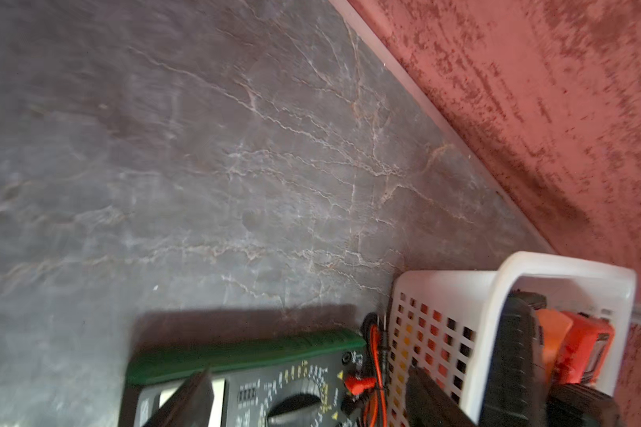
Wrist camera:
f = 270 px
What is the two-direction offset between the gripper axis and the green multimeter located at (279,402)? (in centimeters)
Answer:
Left 2 centimeters / down 9 centimeters
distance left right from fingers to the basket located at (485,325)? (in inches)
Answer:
Right 4 inches
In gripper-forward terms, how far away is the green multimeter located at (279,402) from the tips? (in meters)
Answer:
0.05 meters
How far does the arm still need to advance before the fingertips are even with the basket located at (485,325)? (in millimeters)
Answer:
51 millimeters
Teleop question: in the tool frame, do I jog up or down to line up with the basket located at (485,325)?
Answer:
Down
